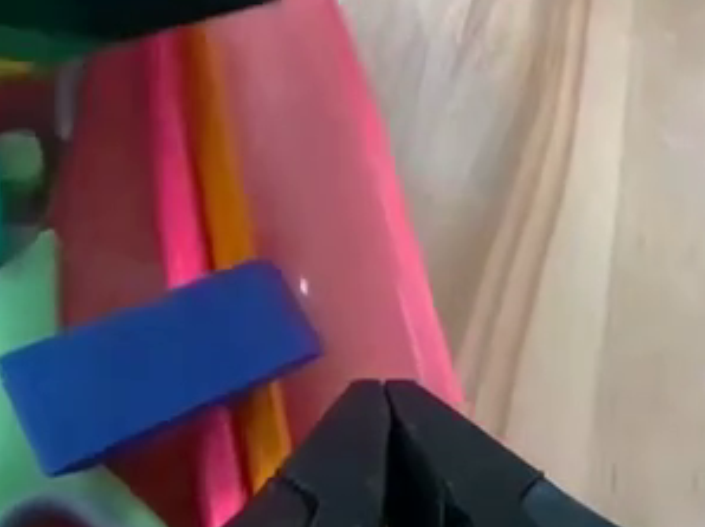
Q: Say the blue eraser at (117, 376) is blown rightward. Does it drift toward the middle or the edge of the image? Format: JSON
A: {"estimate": "the middle"}
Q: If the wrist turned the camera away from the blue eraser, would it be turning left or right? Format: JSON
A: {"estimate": "right"}
